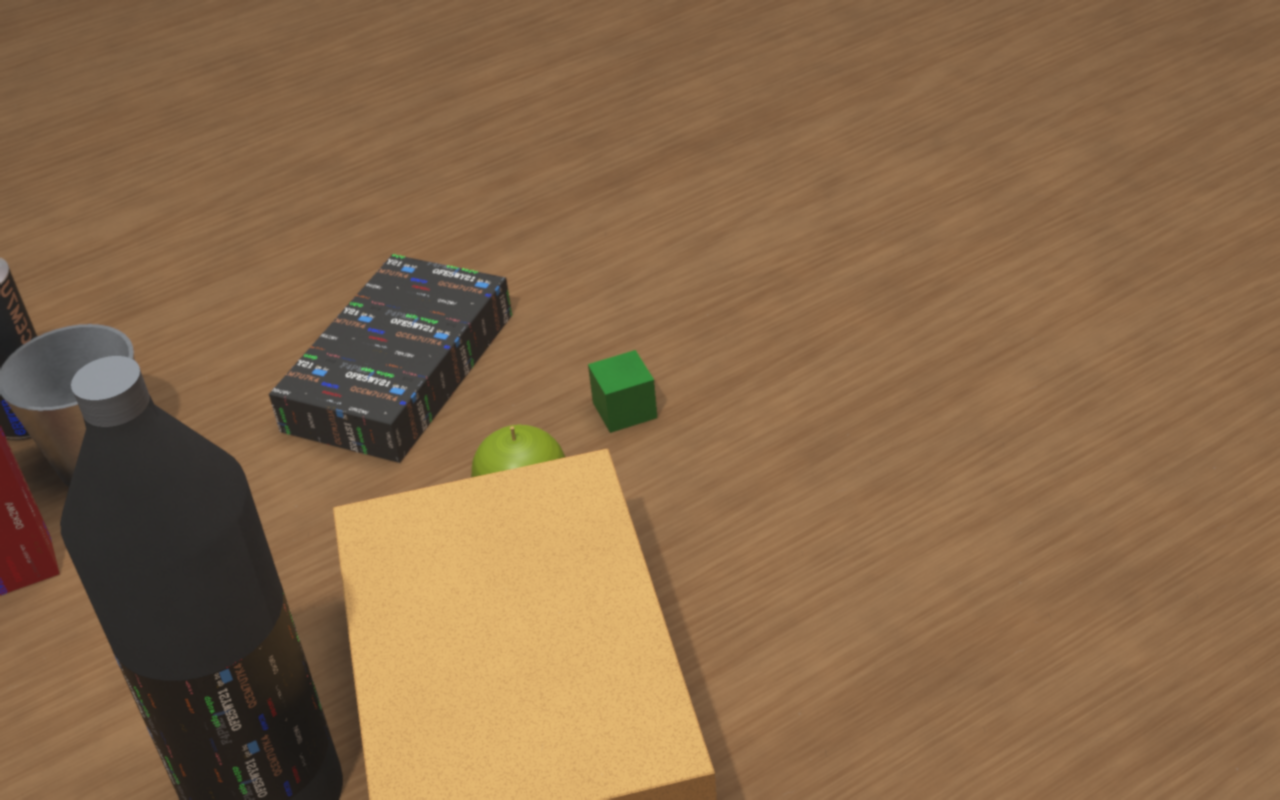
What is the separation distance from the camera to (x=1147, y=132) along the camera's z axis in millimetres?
1351

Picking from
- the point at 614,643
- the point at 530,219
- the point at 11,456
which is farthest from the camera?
the point at 530,219

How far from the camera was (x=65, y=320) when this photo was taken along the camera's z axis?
1263 mm

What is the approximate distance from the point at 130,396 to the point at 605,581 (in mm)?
305

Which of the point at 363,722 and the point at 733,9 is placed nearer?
the point at 363,722

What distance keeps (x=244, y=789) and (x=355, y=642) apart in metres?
0.10

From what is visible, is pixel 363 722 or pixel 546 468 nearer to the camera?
pixel 363 722

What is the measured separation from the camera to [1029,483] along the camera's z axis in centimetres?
104.7

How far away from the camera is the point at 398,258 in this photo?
1227mm

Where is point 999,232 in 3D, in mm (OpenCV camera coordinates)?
(285, -133, 1259)

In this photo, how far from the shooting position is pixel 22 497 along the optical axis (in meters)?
1.00

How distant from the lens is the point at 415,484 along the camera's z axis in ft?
3.58

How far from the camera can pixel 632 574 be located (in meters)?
0.90

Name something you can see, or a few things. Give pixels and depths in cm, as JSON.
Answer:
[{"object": "block", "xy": [623, 391], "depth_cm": 109.5}]

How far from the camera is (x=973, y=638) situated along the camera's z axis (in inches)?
37.52

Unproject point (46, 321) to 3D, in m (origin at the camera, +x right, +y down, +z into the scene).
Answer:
(-0.472, -0.062, 1.264)

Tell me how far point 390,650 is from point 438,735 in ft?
0.22

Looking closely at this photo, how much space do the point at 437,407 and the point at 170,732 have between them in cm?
38.5
